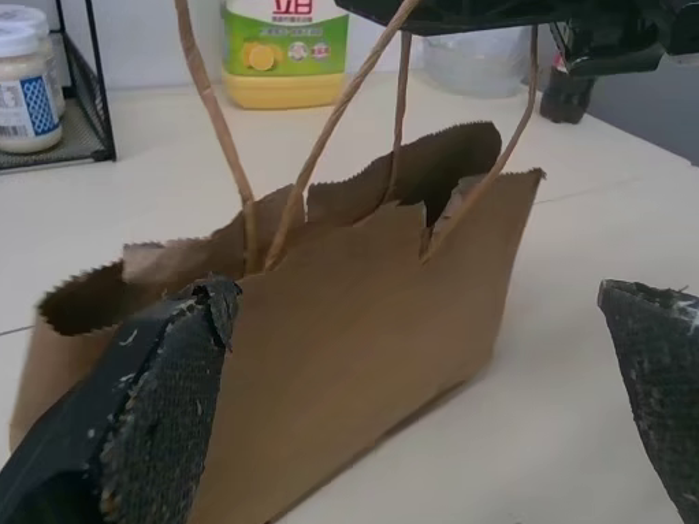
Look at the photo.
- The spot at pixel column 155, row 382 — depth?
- 7.0 cm
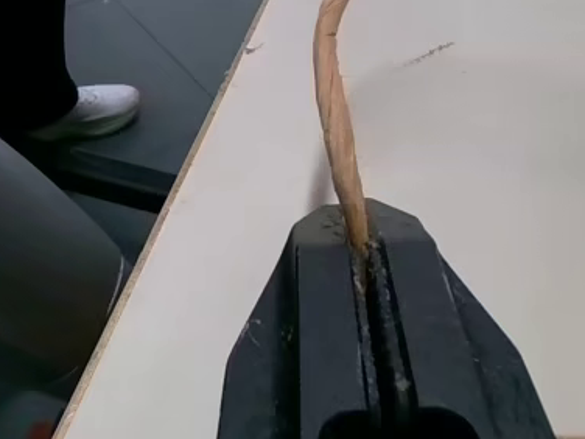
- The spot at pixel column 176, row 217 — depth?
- 11.2 cm
